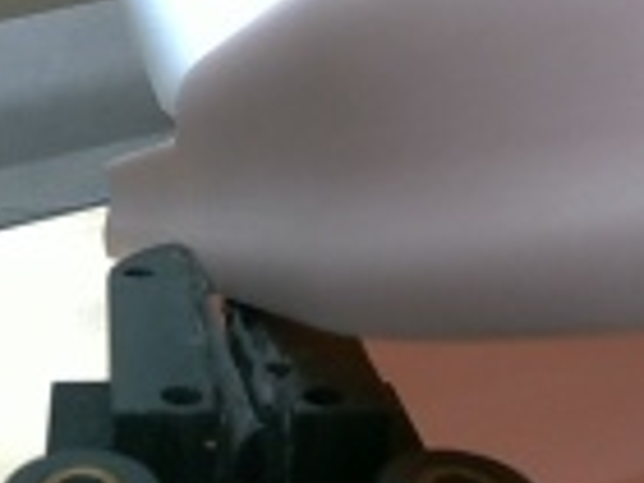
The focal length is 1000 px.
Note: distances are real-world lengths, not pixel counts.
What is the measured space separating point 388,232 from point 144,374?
0.92 inches

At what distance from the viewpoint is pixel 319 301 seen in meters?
0.093

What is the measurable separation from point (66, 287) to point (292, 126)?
0.331m

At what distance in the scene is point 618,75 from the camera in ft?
0.242

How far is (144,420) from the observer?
77 mm

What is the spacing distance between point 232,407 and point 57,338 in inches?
12.11

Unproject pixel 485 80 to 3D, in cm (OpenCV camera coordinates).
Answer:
(1.1, -1.2, 7.7)

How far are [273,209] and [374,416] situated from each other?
0.024 metres

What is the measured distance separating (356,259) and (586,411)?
0.653 ft

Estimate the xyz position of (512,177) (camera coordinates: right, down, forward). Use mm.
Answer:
(14, -5, 78)

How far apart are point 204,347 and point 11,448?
0.264 m

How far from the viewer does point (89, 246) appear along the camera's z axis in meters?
0.430

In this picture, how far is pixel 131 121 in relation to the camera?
74.24 inches

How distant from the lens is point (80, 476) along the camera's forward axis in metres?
0.071

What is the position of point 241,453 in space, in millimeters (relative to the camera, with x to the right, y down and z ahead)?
(-7, 17, 82)

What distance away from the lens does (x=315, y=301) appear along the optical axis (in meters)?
0.093

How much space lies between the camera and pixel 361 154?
8.5 centimetres

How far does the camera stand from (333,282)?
0.091 metres
